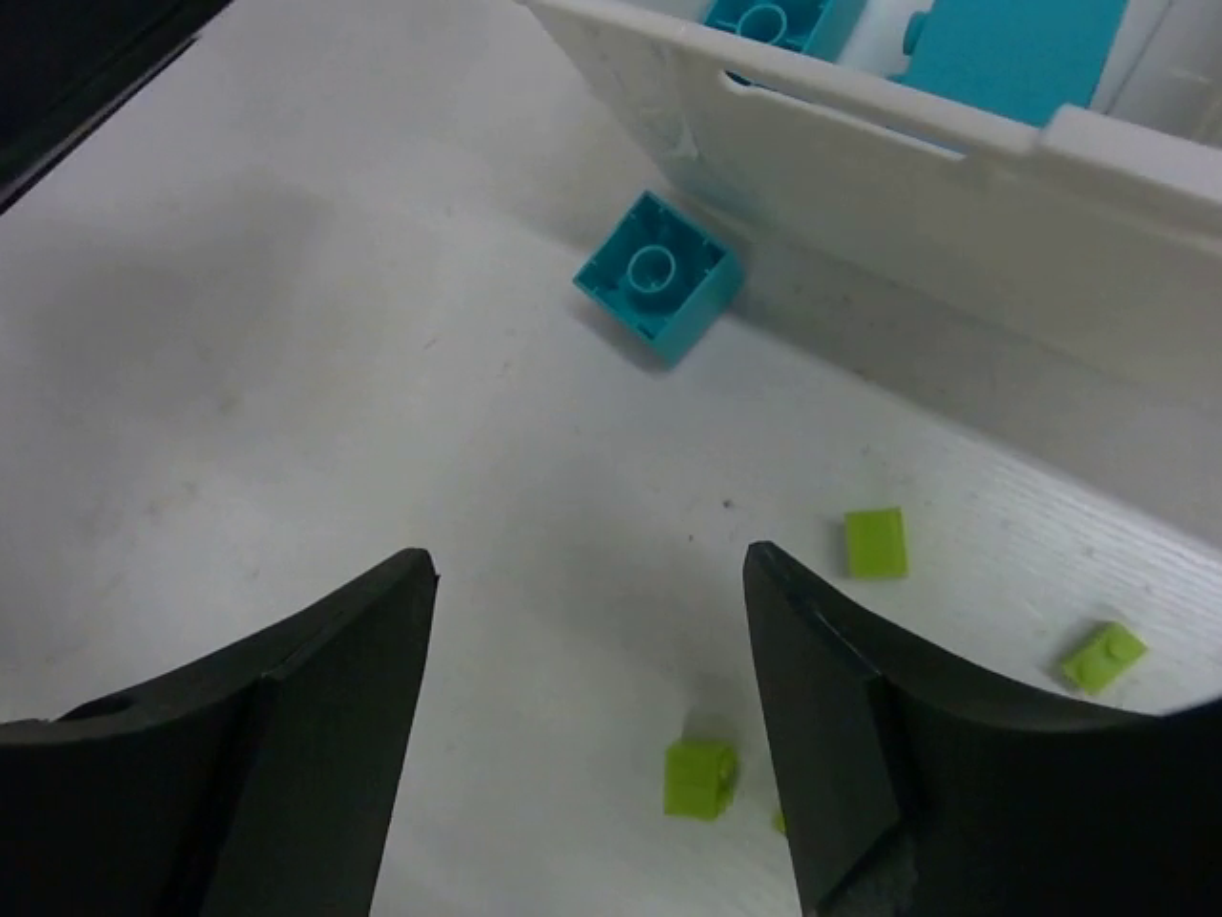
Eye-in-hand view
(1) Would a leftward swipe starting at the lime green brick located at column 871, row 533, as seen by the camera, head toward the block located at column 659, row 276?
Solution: yes
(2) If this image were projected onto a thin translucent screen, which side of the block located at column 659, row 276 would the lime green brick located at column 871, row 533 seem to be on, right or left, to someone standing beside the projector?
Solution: right
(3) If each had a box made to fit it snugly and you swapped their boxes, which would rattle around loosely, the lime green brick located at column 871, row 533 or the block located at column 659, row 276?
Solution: the lime green brick
